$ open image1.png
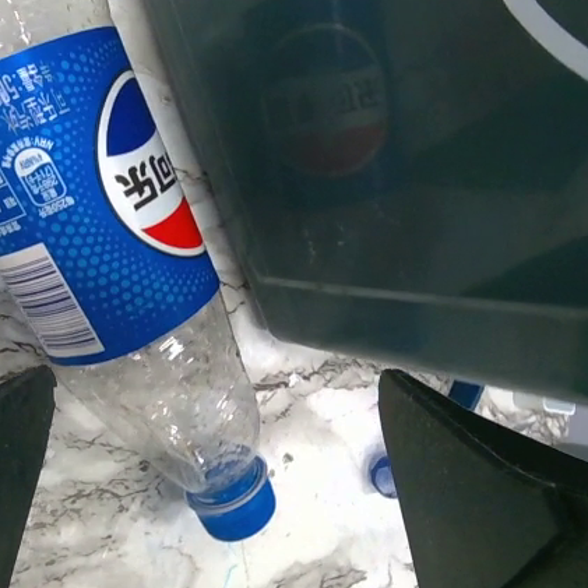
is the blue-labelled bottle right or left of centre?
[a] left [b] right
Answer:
a
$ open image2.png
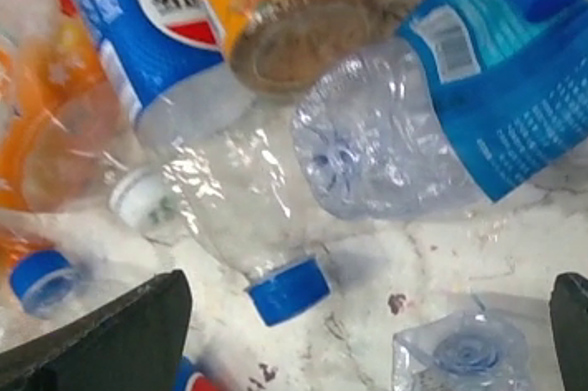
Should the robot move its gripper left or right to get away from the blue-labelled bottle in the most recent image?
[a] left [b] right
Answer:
a
